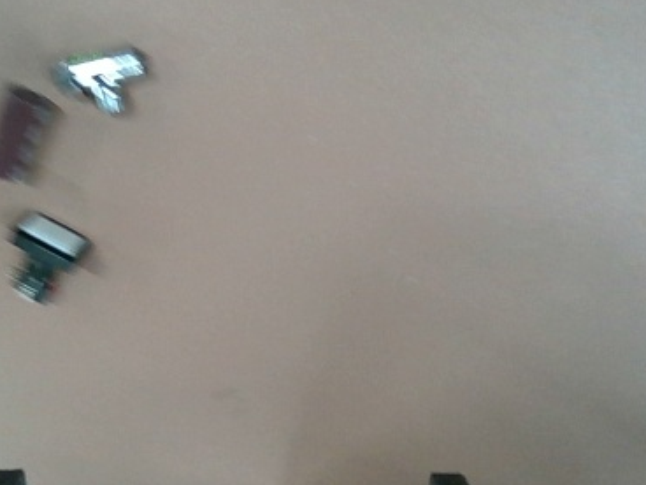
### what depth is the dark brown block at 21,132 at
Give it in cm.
45.3

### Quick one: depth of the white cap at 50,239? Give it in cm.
47.3

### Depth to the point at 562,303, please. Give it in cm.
51.4

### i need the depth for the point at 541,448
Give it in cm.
55.6

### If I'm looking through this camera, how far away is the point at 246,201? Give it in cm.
49.0

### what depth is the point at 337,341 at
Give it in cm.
52.6

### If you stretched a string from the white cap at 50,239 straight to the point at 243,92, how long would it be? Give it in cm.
17.3

